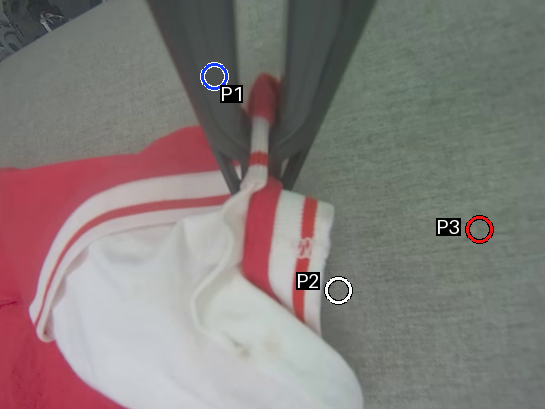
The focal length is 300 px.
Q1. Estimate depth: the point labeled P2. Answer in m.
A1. 0.113 m

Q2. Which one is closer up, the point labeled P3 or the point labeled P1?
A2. the point labeled P1

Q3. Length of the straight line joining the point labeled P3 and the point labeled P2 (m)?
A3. 0.051 m

